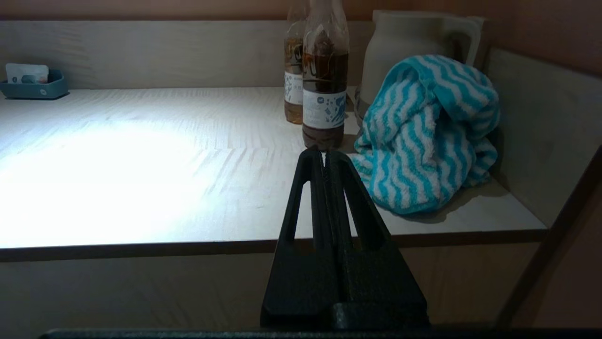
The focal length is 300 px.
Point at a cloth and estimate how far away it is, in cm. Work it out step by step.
Pixel: (427, 153)
Opposite edges: (402, 214), (458, 62)
Size in the image = √((458 - 402)² + (214 - 62)²) = 162 px
Physical size ≈ 18.9 cm
Depth = focal length · physical size / size in the image = 300 · 18.9 / 162 = 35.0 cm
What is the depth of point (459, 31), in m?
0.411
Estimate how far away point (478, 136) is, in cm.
36.7
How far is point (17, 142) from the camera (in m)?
0.493
